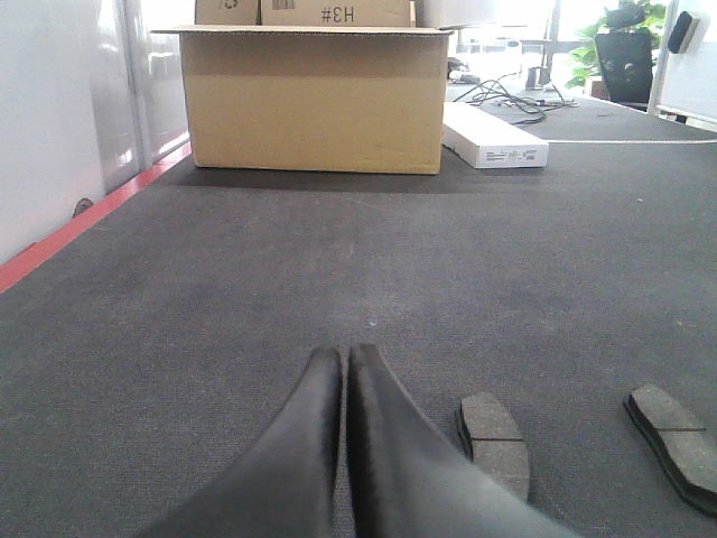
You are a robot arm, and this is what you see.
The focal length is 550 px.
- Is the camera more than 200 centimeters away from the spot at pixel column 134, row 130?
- no
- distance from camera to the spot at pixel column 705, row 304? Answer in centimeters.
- About 54.2 centimeters.
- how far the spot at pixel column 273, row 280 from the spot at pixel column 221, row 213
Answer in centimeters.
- About 25.2 centimeters apart.
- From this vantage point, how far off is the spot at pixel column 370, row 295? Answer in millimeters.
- 554 millimeters, roughly.
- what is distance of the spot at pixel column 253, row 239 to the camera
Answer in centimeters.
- Roughly 70.1 centimeters.
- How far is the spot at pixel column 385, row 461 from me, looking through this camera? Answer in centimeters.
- Roughly 7.6 centimeters.
